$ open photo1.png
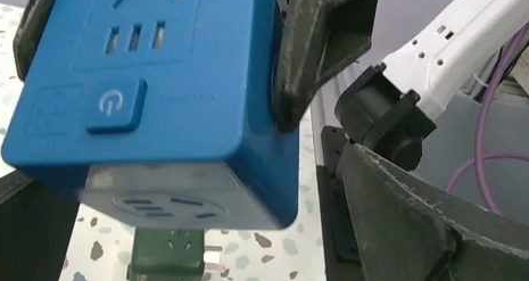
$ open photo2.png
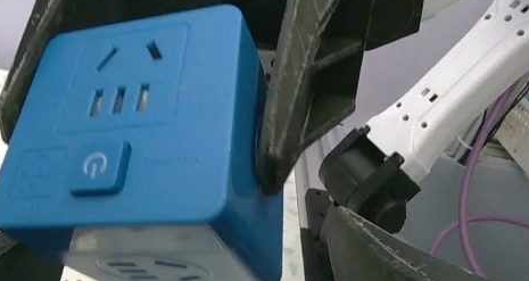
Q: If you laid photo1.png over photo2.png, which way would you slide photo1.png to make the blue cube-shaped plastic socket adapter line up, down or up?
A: down
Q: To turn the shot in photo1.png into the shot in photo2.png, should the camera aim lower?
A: no
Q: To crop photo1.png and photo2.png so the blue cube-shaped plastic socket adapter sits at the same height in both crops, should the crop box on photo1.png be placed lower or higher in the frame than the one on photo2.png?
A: higher
